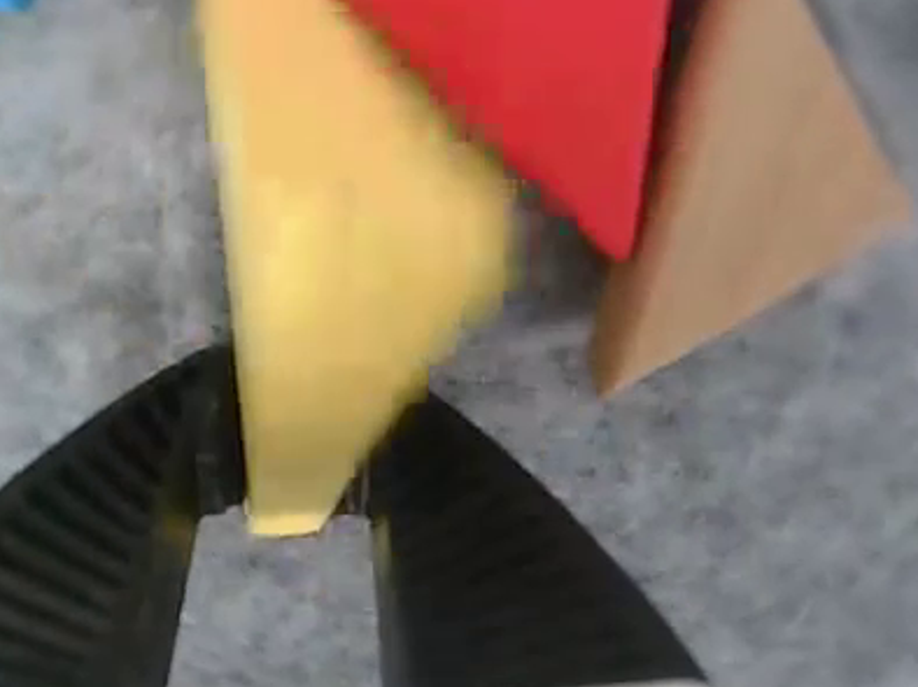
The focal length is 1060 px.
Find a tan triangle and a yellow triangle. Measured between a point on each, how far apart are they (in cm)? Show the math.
Tan triangle: pixel (774, 182), depth ≈ 10.3 cm
Yellow triangle: pixel (294, 98), depth ≈ 9.4 cm
Offset across the image ≈ 4.7 cm
Depth offset = 10.3 − 9.4 = 0.9 cm
Straight-line distance = √(offset across the image² + depth offset²) = √(4.7² + 0.9²) = 4.8 cm
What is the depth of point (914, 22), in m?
0.102
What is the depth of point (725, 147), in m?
0.100
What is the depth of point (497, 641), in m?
0.084
